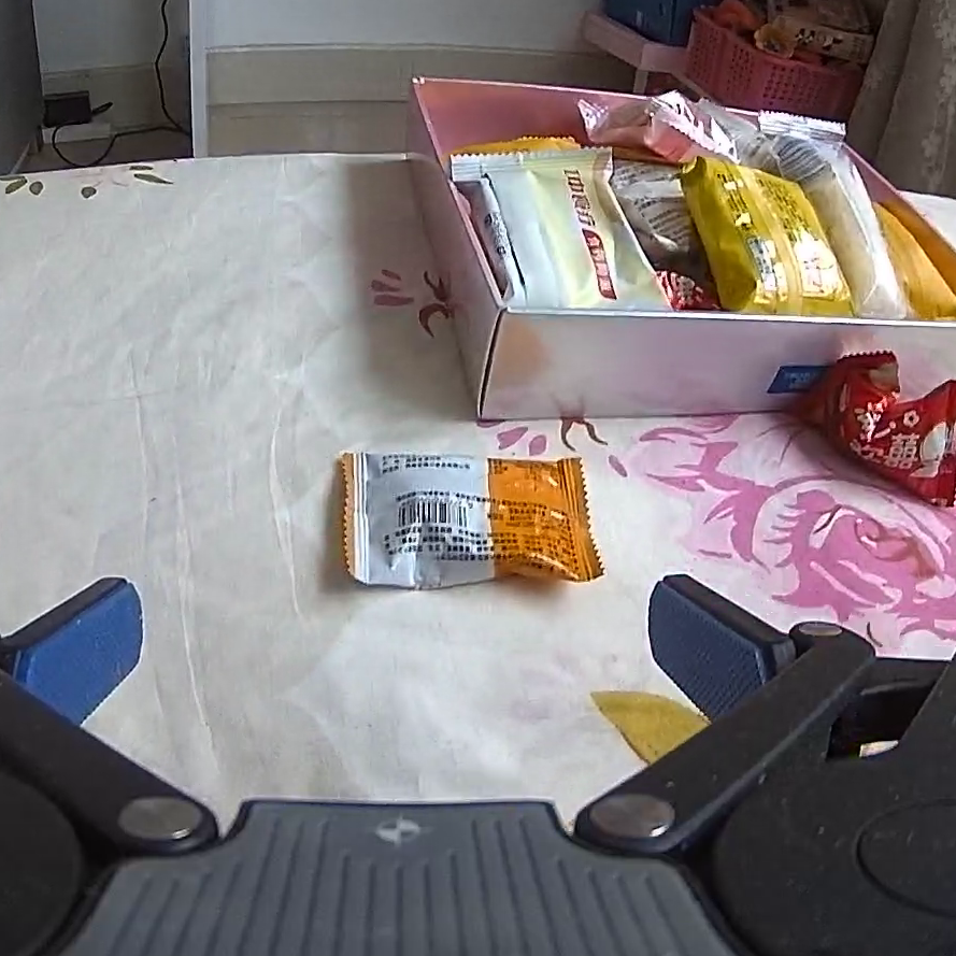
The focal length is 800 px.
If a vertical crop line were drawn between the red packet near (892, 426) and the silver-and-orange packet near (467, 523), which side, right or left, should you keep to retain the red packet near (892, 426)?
right
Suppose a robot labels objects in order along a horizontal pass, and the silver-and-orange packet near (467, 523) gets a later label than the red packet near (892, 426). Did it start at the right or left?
right
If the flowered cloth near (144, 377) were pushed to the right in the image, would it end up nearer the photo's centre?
yes
